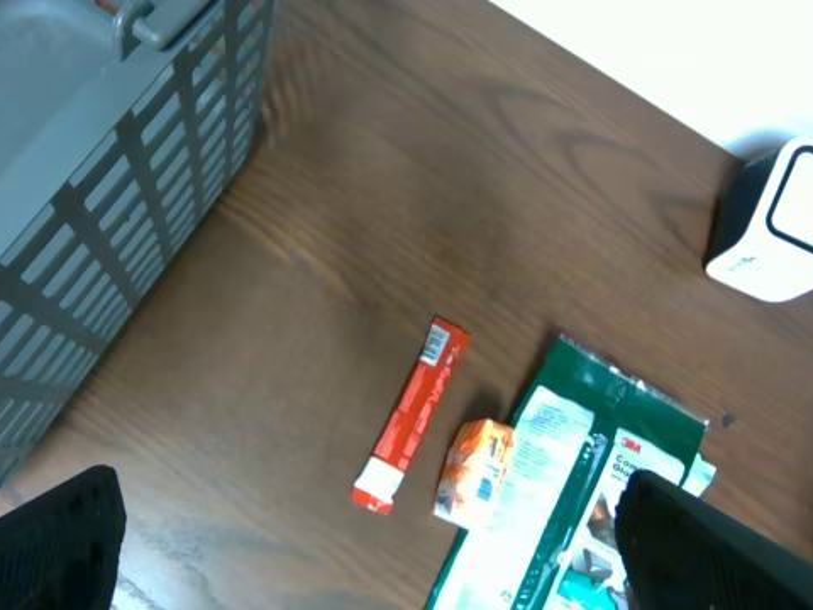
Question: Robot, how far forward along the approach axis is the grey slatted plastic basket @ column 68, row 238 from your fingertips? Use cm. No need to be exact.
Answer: 14

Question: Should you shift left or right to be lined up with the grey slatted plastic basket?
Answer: left

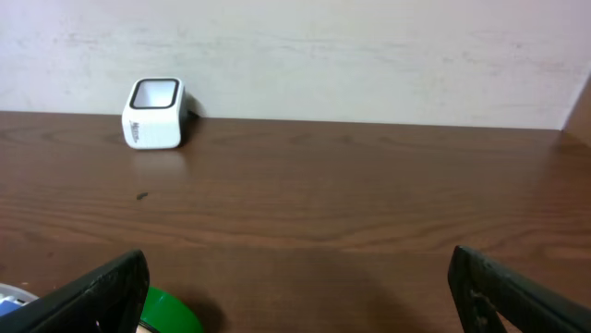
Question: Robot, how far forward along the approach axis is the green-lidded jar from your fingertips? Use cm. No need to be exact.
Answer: 6

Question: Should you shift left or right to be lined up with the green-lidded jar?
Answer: left

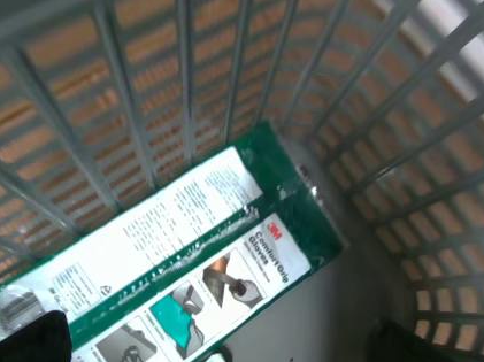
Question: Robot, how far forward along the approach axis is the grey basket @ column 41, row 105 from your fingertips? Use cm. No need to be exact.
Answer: 8

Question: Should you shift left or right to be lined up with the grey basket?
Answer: left

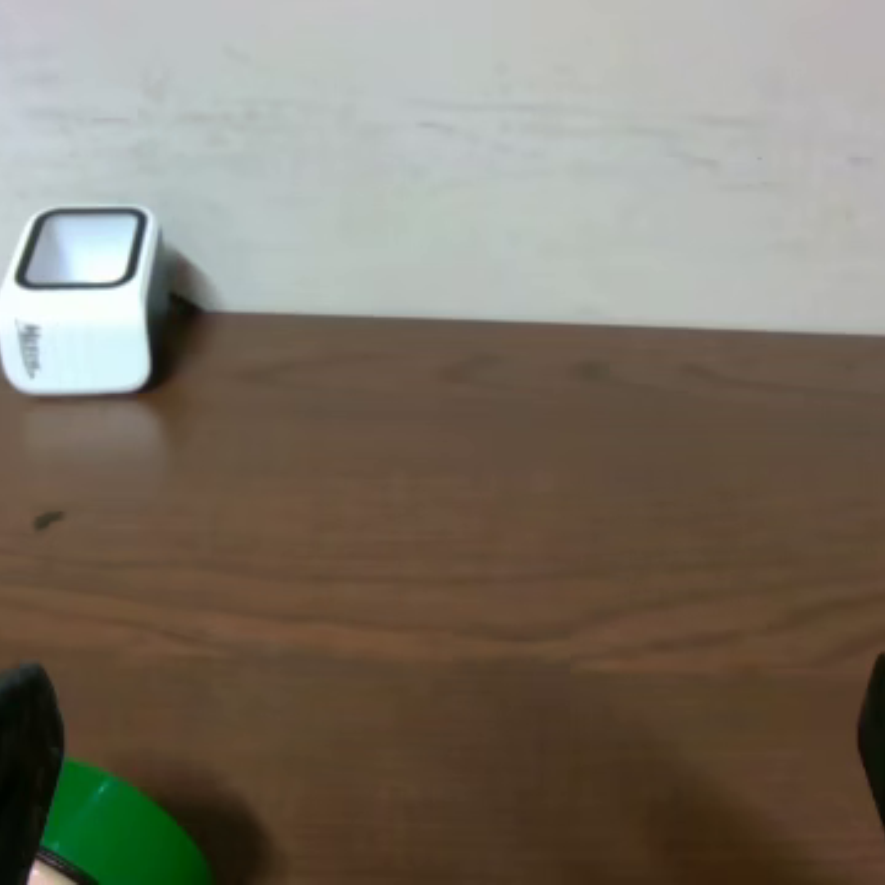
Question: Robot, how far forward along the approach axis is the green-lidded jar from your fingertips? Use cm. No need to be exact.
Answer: 6

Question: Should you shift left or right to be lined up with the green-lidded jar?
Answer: left

